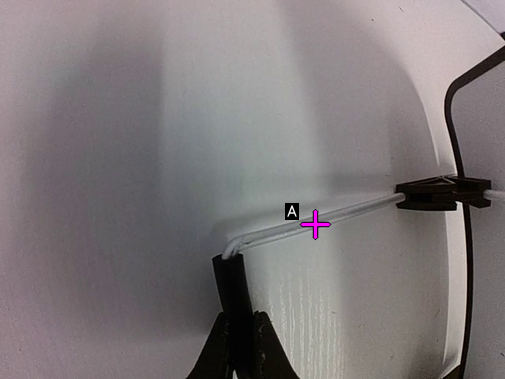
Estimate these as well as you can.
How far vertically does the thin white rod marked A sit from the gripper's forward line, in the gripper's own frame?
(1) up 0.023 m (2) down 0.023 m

(1) up 0.023 m

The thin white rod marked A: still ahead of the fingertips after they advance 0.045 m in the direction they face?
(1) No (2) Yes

(1) No

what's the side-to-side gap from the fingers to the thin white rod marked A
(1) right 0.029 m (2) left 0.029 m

(1) right 0.029 m

